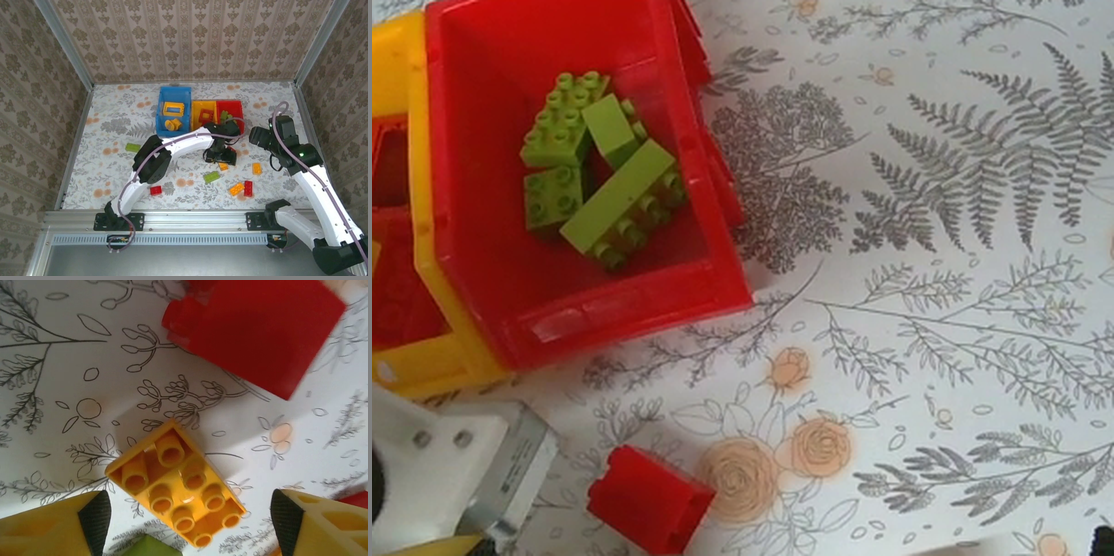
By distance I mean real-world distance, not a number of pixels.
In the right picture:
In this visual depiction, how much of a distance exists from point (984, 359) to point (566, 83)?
0.262 meters

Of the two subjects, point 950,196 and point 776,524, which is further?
point 950,196

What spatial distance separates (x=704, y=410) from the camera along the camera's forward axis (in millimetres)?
338

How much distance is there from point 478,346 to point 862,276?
179mm

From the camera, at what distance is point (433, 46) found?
0.348m

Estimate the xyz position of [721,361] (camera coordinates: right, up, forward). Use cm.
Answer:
(-1.0, -4.0, 34.3)

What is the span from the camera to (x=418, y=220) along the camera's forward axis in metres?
0.318

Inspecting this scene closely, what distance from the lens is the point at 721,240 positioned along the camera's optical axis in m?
0.302

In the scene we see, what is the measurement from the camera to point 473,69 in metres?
0.366

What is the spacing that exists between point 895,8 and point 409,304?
29.8 cm

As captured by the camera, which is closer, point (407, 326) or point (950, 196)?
point (950, 196)

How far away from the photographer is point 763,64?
15.49 inches

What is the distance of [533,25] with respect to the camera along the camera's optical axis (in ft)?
1.220

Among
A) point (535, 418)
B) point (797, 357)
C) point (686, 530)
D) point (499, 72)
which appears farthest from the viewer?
point (499, 72)

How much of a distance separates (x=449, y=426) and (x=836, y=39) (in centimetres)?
27.3

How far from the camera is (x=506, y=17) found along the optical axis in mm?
364

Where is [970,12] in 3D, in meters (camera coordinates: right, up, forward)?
(0.120, 0.140, 0.371)

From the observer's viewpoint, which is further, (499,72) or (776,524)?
(499,72)

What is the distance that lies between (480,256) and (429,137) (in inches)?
2.38

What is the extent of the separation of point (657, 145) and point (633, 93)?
6.6cm

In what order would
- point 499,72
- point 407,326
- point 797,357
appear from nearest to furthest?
point 797,357, point 407,326, point 499,72

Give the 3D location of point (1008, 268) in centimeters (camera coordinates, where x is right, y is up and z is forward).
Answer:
(12.2, 0.5, 32.2)

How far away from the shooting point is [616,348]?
14.18 inches
